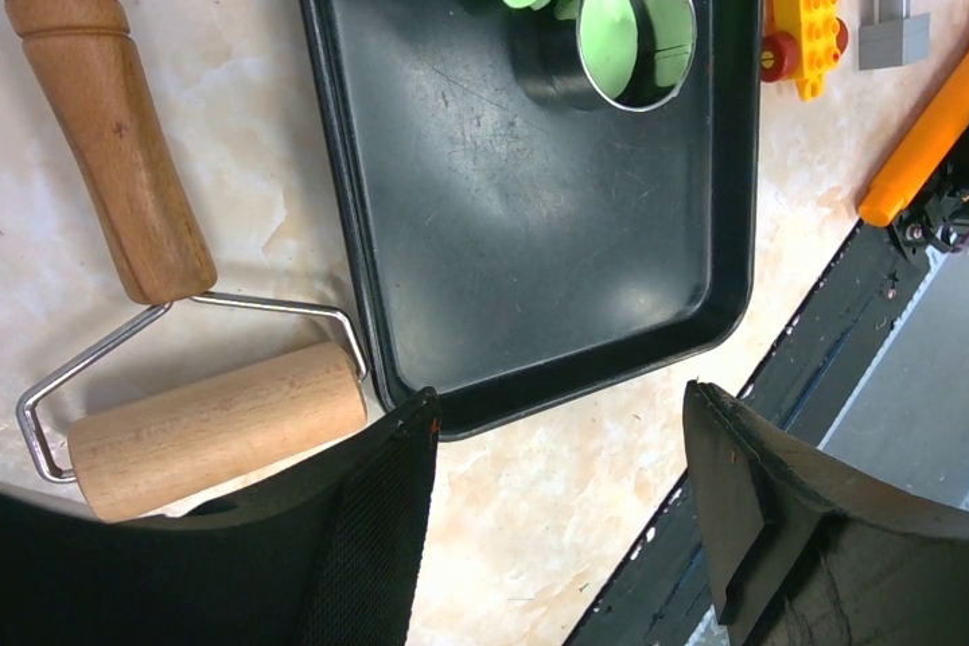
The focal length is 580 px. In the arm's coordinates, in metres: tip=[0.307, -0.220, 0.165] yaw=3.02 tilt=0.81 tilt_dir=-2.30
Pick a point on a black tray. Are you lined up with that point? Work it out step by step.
Black tray: pixel (551, 229)
Where the gripper would land if lowered vertically: (405, 299)
Error right in the picture ≈ 0.080 m
Error up in the picture ≈ 0.031 m
Picture right, in the arm's axes = (cos(yaw), sin(yaw)) = (cos(3.02), sin(3.02)) = (-0.993, 0.121)
Picture up, in the arm's axes = (-sin(yaw), cos(yaw)) = (-0.121, -0.993)
Move = error right × picture right + error up × picture up = 0.080 × (-0.993, 0.121) + 0.031 × (-0.121, -0.993) = (-0.083, -0.021) m
Goal = tip + move = (0.307, -0.220) + (-0.083, -0.021) = (0.224, -0.241) m
Distance to move = √((-0.083)² + (-0.021)²) = 0.086 m
Lined up (within 0.02 m)? 0.086 ≥ 0.02, so no
